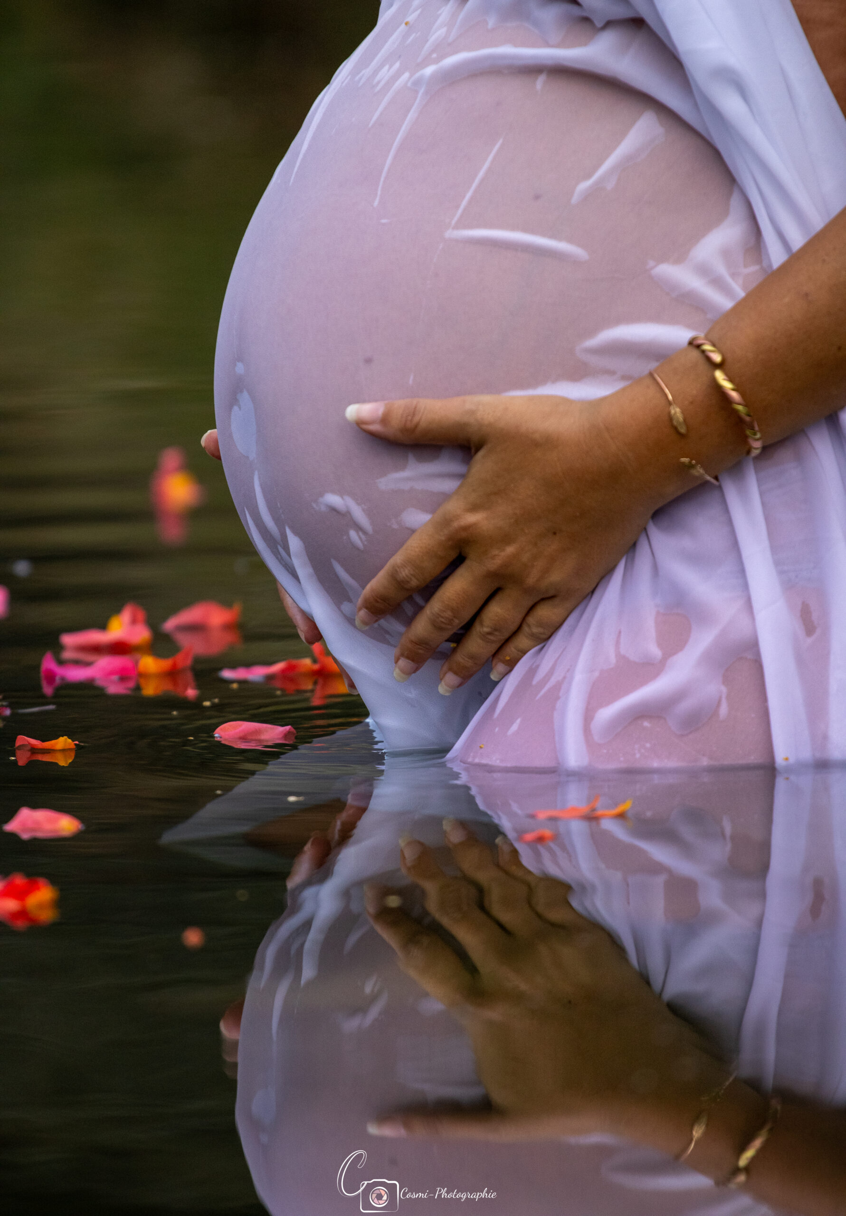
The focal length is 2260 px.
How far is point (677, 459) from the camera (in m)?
0.883
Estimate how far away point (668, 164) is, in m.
0.908
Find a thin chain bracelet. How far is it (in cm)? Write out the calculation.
Location: (729, 393)
Edge pixels: (698, 333), (760, 454)
Size in the image = √((760 − 698)² + (454 − 333)²) = 136 px
Real size ≈ 5.2 cm
Distance from the camera = focal length × real size ÷ size in the image = 2260 × 5.2 ÷ 136 = 86.4 cm
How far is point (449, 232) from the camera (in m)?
0.924
